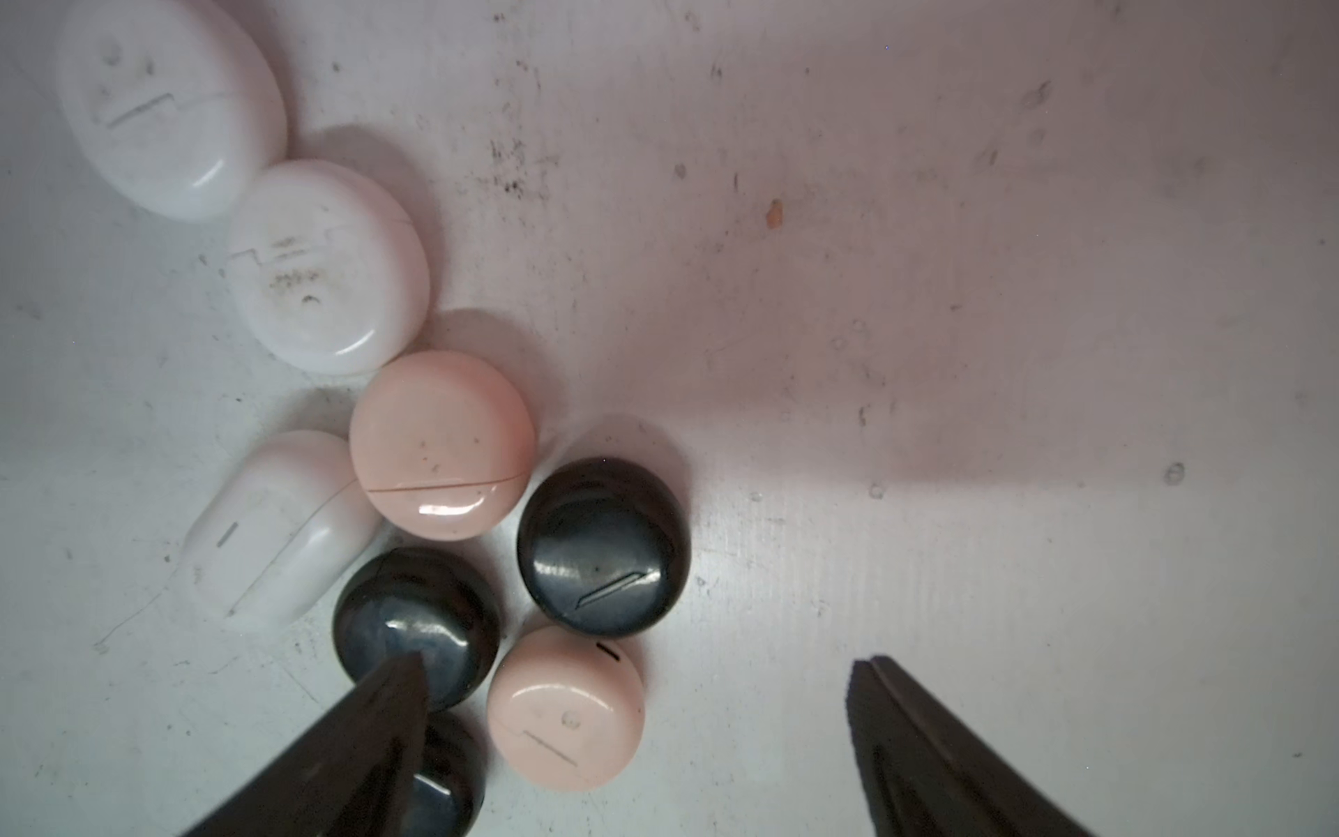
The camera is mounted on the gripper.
Input: Please estimate the real-world length of the smooth white case @ (290, 521), taking its longest visible dimension.
Output: ~60 mm
Input: distance from camera to the smooth white case @ (290, 521)?
Output: ~127 mm
